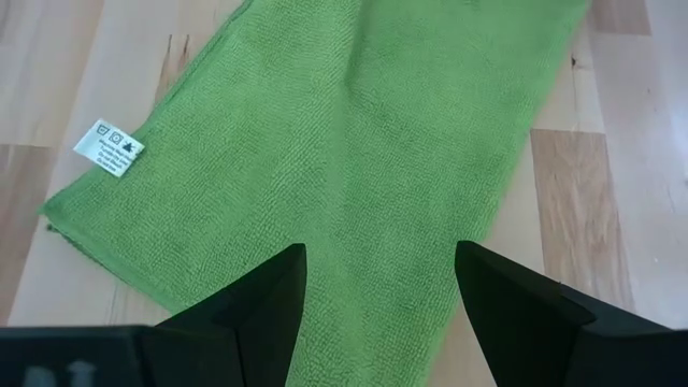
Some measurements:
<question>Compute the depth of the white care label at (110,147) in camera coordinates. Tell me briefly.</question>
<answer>Its depth is about 18.3 centimeters.</answer>
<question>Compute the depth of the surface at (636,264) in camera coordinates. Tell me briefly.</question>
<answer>Its depth is about 18.6 centimeters.</answer>
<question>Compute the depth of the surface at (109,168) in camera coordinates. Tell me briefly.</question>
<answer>Its depth is about 18.0 centimeters.</answer>
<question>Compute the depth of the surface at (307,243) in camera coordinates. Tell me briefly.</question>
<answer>Its depth is about 17.8 centimeters.</answer>
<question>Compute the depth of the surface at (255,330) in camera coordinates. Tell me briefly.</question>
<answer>Its depth is about 6.5 centimeters.</answer>
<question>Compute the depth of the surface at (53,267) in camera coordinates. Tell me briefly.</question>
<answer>Its depth is about 16.8 centimeters.</answer>
